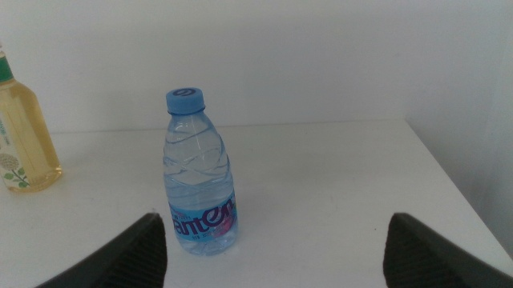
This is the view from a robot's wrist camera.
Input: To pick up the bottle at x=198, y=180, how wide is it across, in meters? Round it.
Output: 0.06 meters
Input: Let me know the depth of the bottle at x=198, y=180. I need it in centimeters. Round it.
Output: About 33 centimeters from the camera.
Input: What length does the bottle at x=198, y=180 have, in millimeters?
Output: Probably 165 millimeters.
